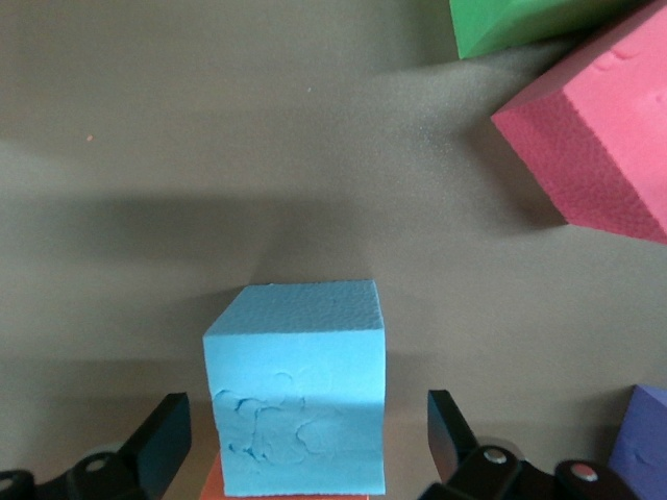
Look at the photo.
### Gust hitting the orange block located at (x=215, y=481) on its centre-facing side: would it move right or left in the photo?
left

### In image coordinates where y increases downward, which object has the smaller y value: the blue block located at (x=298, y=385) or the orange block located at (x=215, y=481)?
the blue block

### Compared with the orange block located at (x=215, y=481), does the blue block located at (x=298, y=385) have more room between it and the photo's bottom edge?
yes

